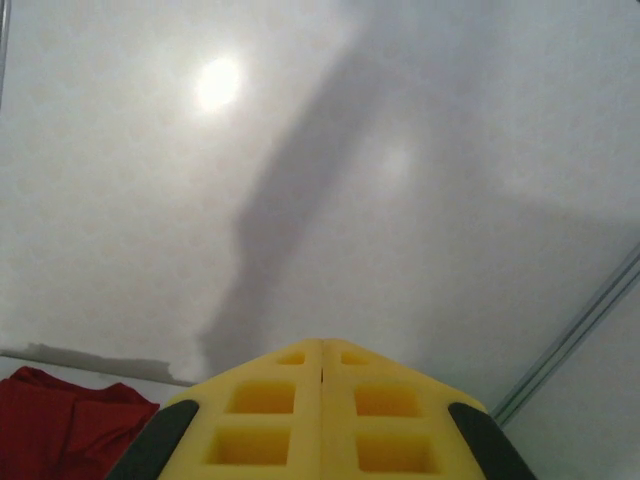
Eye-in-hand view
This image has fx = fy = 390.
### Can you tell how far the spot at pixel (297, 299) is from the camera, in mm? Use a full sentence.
The spot at pixel (297, 299) appears at a camera distance of 744 mm.

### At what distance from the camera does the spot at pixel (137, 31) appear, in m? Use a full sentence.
The range from the camera to the spot at pixel (137, 31) is 0.497 m.

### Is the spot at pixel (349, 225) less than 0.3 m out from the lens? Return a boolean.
false

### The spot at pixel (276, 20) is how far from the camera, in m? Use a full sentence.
The spot at pixel (276, 20) has a depth from the camera of 0.510 m.

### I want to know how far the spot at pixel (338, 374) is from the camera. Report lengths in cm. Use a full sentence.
Measured from the camera, the spot at pixel (338, 374) is 7.4 cm away.

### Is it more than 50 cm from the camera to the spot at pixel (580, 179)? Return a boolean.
true

